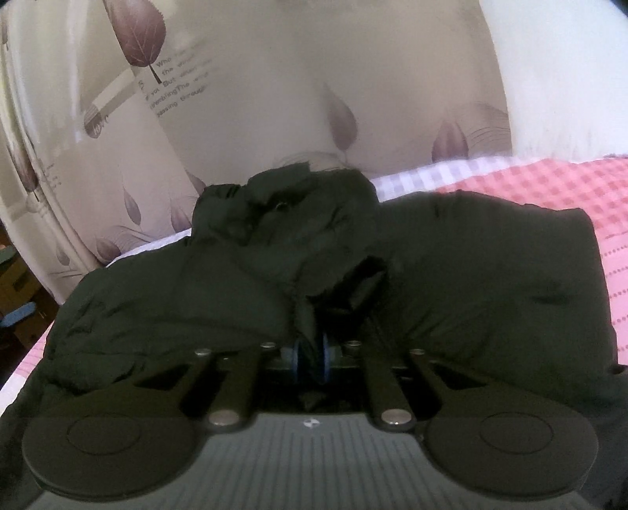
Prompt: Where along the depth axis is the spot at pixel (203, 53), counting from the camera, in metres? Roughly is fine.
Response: 0.27 meters

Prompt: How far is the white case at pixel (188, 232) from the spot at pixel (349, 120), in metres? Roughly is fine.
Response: White case not found

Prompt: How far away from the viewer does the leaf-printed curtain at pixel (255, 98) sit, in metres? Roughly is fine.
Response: 0.31 meters

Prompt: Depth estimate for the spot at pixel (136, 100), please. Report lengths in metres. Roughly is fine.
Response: 0.32 meters

